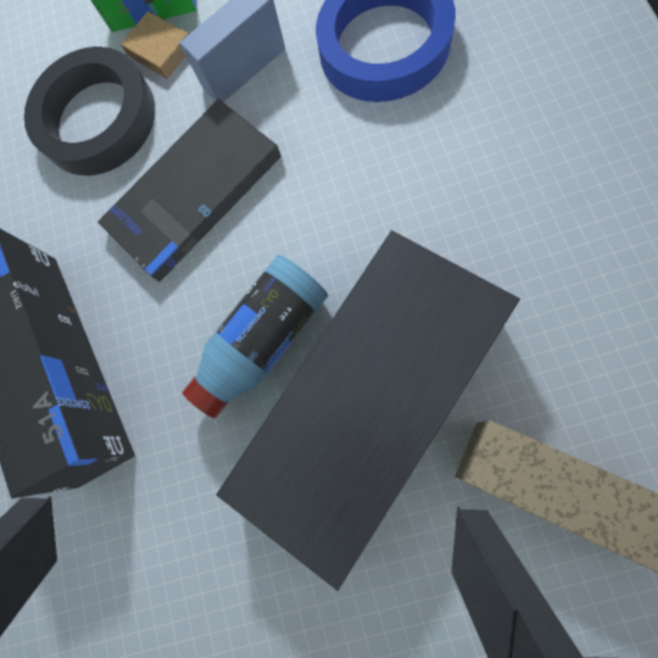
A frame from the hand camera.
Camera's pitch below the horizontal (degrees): 76
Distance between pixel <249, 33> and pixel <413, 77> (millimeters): 131
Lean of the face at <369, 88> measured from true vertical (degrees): 0
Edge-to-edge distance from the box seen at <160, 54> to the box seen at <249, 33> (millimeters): 34
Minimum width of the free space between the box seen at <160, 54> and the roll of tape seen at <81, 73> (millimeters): 9
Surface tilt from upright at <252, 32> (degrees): 0
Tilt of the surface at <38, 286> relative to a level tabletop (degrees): 90
